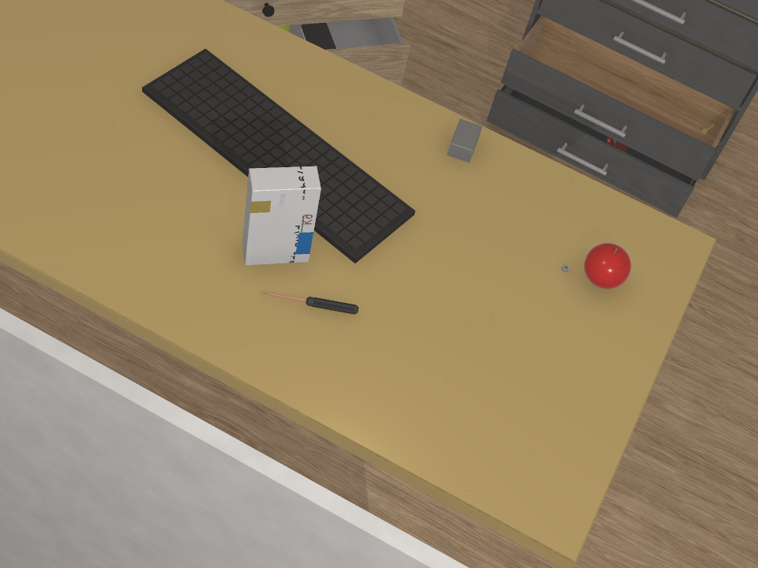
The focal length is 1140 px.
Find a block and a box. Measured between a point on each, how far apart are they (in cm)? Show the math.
Block: pixel (464, 140), depth ≈ 172.3 cm
Box: pixel (280, 214), depth ≈ 148.4 cm
Difference in the image plane ≈ 28.7 cm
Depth difference = 172.3 - 148.4 = 23.9 cm
Straight-line distance = √(difference in the image plane² + depth difference²) = √(28.7² + 23.9²) = 37.3 cm
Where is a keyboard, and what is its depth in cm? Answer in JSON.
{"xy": [279, 143], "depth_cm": 168.0}
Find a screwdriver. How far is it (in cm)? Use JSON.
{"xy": [323, 304], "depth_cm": 153.1}
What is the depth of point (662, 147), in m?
2.79
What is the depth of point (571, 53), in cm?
301.2
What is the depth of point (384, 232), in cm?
161.6
